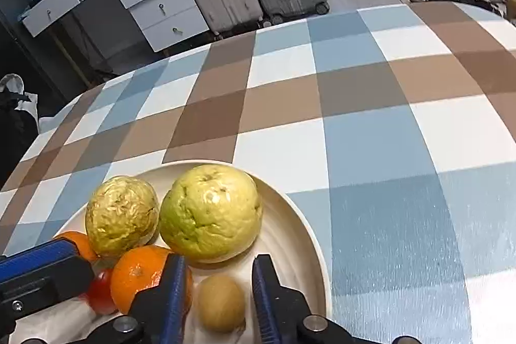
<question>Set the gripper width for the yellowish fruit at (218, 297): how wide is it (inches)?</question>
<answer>0.9 inches</answer>
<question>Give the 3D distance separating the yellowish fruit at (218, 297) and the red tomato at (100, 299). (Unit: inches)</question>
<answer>3.0 inches</answer>
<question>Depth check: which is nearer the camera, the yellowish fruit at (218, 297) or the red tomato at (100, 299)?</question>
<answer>The yellowish fruit</answer>
